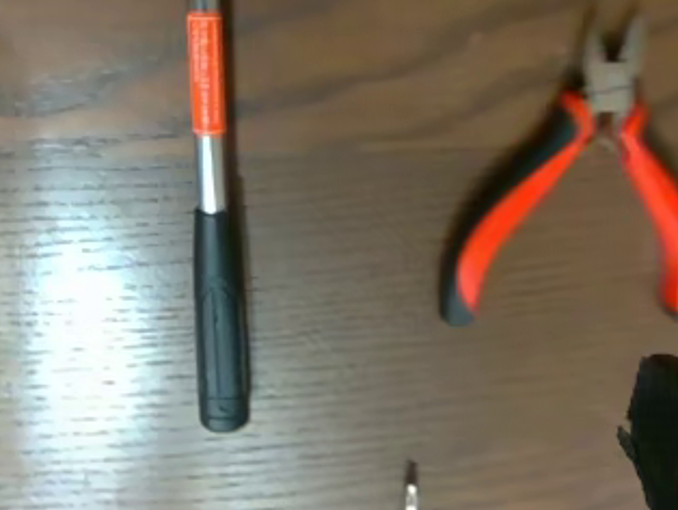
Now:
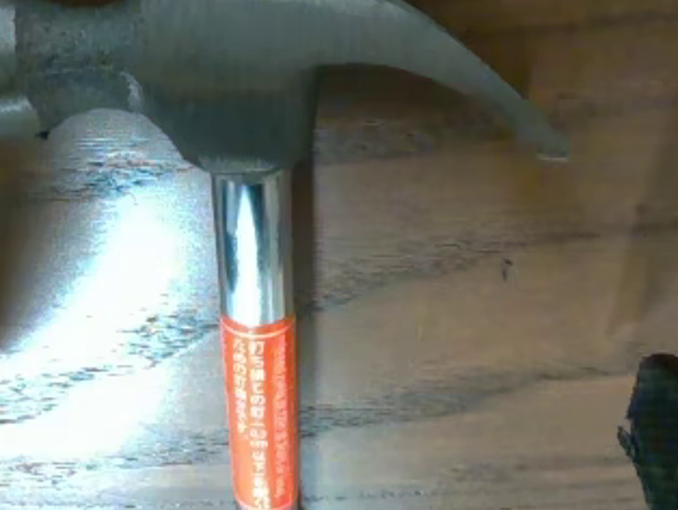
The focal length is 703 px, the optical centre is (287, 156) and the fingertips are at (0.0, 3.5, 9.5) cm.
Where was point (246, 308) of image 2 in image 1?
[198, 3]
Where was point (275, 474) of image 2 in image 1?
[213, 107]
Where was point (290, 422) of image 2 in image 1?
[221, 80]
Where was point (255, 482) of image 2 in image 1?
[203, 112]
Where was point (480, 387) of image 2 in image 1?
[322, 87]
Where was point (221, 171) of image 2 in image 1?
out of view
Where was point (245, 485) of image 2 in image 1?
[198, 118]
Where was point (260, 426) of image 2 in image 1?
[205, 75]
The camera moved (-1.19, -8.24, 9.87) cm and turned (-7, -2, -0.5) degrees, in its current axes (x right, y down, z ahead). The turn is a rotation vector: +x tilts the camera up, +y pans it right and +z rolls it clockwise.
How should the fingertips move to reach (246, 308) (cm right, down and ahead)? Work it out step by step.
In image 1: (198, 3)
Lens distortion: small
Corrected for the turn = (198, 3) rotated by (7, 2, 0.5) degrees = (222, -90)
Disparity in y = -90 - 308 = -398 px
Pixels from centre = -90 - 156 = -246 px
Depth = (focal length * move down - pixels from centre * move ahead) / disparity = (703 * (-8.24) - (-246) * 9.87) / (-398) = (-5792.72 - (-2428.02)) / (-398) = -3364.7 / (-398) = 8.5 cm
Right of the camera = (x - centre x) * depth / focal length = (246 - 287) * 8.5 / 703 = -0.5 cm
Down from the camera = (y - centre y) * depth / focal length = (308 - 156) * 8.5 / 703 = 1.8 cm
From the fingertips = (right, down, depth) - fingertips = (-0.5, 1.8, 8.5) - (0.0, 3.5, 9.5) = (-0.5, -1.7, -1.0) cm
Between the fingers? no
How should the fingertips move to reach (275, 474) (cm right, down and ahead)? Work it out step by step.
In image 1: (213, 107)
Lens distortion: small
Corrected for the turn = (213, 107) rotated by (7, 2, 0.5) degrees = (238, 19)
Disparity in y = 19 - 474 = -455 px
Pixels from centre = 19 - 156 = -137 px
Depth = (focal length * move down - pixels from centre * move ahead) / disparity = (703 * (-8.24) - (-137) * 9.87) / (-455) = (-5792.72 - (-1352.19)) / (-455) = -4440.53 / (-455) = 9.8 cm
Right of the camera = (x - centre x) * depth / focal length = (275 - 287) * 9.8 / 703 = -0.2 cm
Down from the camera = (y - centre y) * depth / focal length = (474 - 156) * 9.8 / 703 = 4.4 cm
From the fingertips = (right, down, depth) - fingertips = (-0.2, 4.4, 9.8) - (0.0, 3.5, 9.5) = (-0.2, 0.9, 0.3) cm
Between the fingers? yes
